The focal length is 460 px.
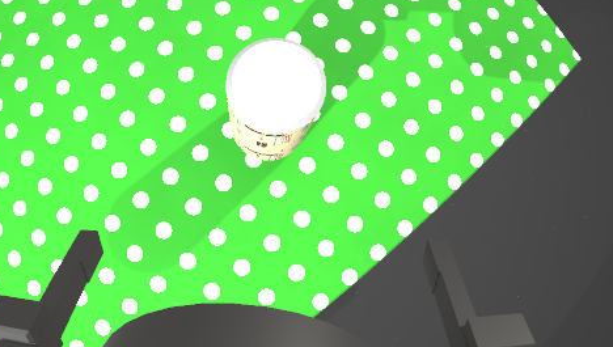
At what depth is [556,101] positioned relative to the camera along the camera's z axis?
1.224m

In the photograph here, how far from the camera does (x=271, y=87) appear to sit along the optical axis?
0.951 ft

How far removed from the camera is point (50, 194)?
1.234 feet

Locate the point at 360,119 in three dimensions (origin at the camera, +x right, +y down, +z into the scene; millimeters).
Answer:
(51, -50, 423)

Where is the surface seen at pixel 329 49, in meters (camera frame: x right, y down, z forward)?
(0.022, -0.119, 0.428)

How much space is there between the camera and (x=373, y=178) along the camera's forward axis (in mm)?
417

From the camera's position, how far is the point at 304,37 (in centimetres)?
42.6

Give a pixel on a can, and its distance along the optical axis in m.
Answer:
[274,97], 0.289 m

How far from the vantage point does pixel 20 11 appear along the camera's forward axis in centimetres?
39.2

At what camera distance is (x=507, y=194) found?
116.3 cm

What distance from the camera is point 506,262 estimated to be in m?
1.139

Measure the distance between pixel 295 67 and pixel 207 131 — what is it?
140 millimetres
